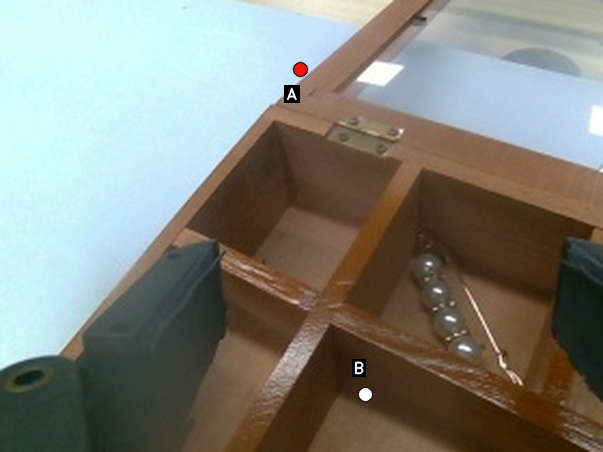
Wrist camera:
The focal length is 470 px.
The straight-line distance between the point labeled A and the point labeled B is 7.4 inches.
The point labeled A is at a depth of 10.8 inches.
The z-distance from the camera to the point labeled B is 6.5 inches.
